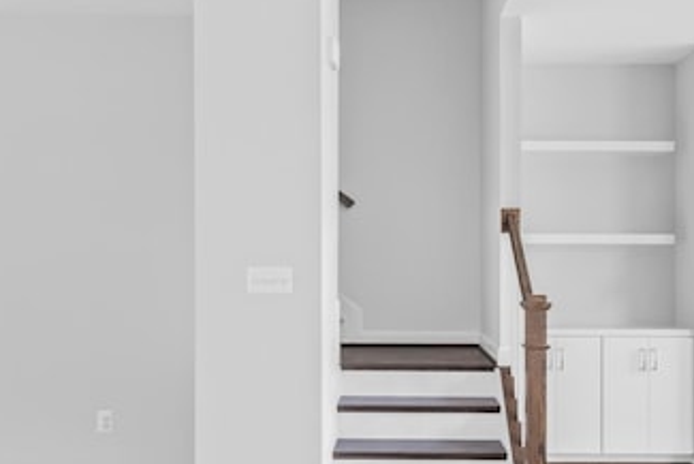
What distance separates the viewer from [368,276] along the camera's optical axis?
6664mm

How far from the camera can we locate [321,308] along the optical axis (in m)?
4.25

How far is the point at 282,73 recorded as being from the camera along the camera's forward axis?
4287 millimetres

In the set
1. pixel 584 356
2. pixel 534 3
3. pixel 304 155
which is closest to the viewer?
pixel 304 155

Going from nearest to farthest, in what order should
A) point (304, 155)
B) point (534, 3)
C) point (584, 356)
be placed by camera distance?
point (304, 155), point (534, 3), point (584, 356)

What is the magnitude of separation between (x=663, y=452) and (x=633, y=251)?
1.38 m

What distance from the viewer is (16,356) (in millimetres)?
5351

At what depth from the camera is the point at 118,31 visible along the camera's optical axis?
539 centimetres

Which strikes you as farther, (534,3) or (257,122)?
(534,3)

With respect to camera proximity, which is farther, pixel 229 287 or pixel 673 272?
pixel 673 272

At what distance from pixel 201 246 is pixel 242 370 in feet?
1.86

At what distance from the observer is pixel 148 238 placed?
209 inches

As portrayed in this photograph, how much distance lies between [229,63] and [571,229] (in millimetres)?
3058

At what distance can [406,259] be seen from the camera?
6646mm

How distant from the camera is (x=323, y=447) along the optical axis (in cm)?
425

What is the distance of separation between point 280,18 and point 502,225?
1519 millimetres

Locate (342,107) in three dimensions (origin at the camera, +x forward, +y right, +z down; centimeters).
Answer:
(678, -2, -85)

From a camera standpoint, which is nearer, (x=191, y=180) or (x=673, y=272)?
(x=191, y=180)

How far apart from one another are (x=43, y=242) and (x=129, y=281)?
0.50 m

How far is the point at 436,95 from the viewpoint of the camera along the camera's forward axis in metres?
6.74

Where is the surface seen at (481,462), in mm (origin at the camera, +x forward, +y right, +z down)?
(4440, 631, 1083)

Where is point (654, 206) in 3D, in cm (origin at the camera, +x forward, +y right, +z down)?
(646, 209, -18)

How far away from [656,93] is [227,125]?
341 cm
